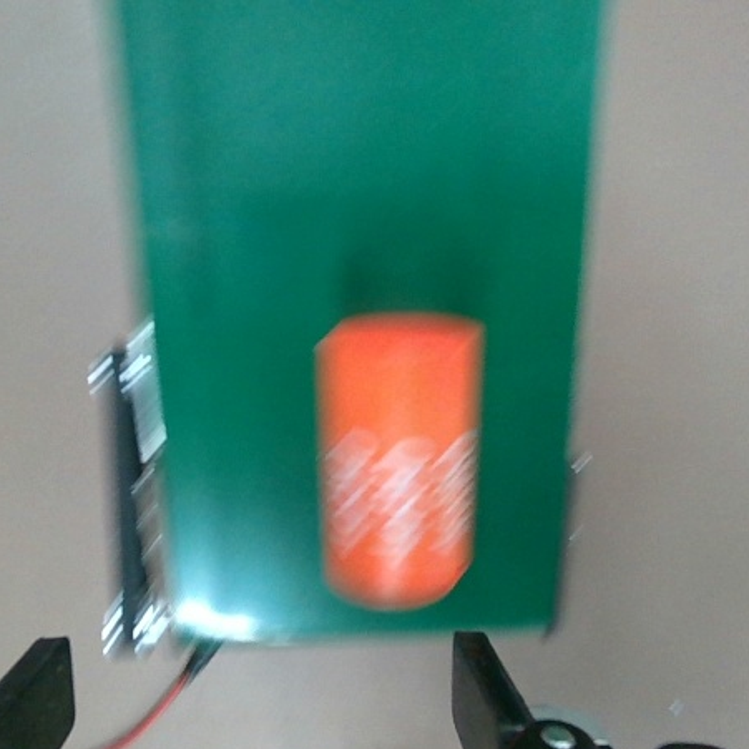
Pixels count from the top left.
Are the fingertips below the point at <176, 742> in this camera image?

No.

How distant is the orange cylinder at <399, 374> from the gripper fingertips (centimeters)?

8.2 centimeters.

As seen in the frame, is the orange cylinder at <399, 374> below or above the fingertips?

Above.

